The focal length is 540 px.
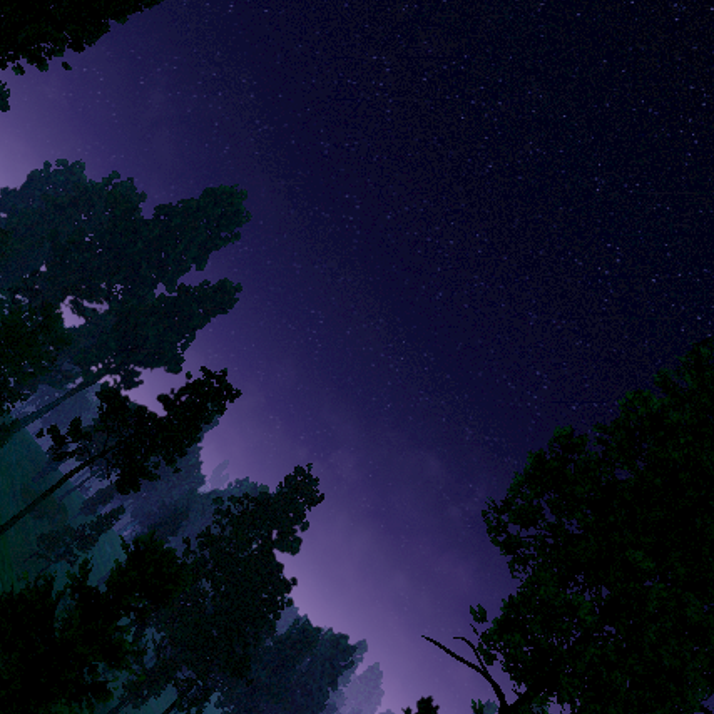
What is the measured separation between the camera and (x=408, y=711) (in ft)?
138

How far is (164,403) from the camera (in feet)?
152

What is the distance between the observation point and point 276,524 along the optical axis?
241 ft

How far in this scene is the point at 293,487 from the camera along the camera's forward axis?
78328 mm

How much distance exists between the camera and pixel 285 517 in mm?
73312

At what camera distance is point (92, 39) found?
3873cm

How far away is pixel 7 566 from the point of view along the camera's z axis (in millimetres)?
52315

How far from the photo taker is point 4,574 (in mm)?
49295
